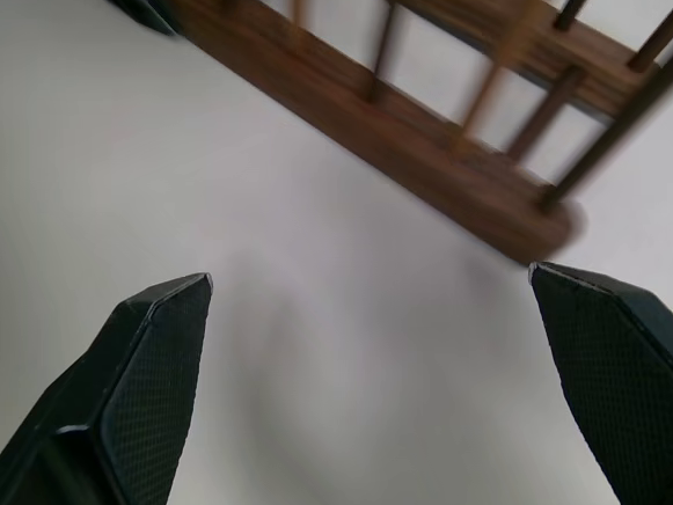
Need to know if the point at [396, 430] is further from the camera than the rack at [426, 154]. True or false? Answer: false
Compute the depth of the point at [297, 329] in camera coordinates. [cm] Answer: 14.6 cm
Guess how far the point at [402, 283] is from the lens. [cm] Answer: 16.1 cm
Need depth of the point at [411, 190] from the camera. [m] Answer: 0.179 m
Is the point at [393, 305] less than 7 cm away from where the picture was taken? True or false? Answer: false
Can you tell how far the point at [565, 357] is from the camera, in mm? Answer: 87 mm
